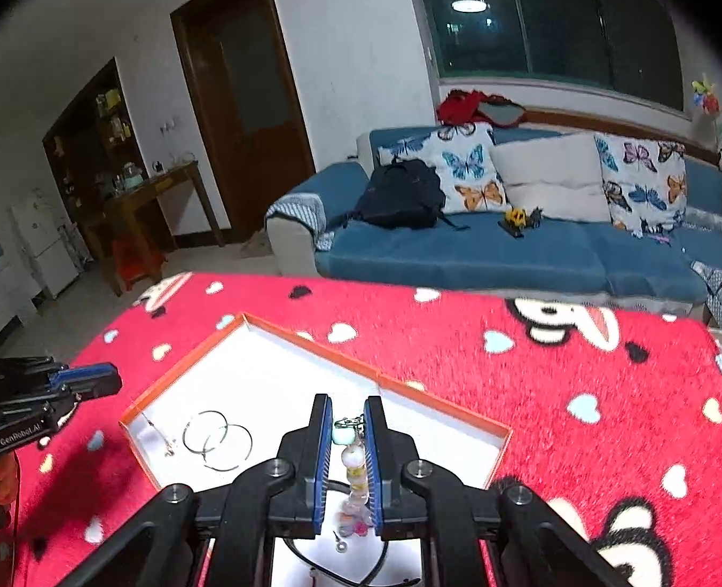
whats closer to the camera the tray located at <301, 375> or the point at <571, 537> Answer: Closer: the point at <571, 537>
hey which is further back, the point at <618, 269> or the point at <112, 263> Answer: The point at <112, 263> lies farther out.
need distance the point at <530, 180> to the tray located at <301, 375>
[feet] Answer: Estimated: 5.0 ft.
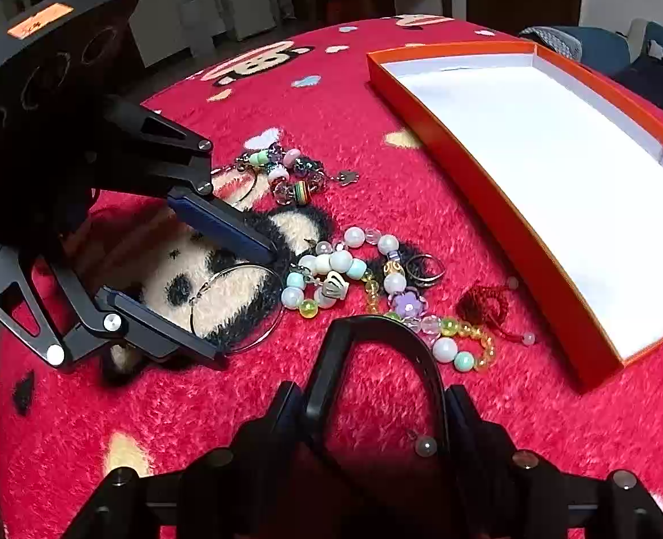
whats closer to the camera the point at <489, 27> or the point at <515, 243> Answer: Closer: the point at <515, 243>
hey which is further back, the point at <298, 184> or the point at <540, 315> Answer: The point at <298, 184> lies farther out.
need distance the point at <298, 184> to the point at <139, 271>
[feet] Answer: Estimated: 0.4 ft.
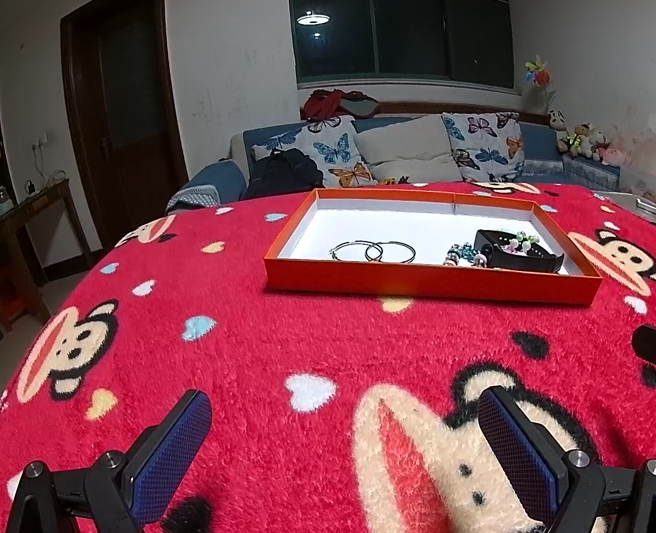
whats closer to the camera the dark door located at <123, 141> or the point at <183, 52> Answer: Closer: the point at <183, 52>
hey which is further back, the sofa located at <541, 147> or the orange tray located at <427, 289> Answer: The sofa lies farther out.
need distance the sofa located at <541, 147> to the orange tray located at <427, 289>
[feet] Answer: Estimated: 7.9 ft.
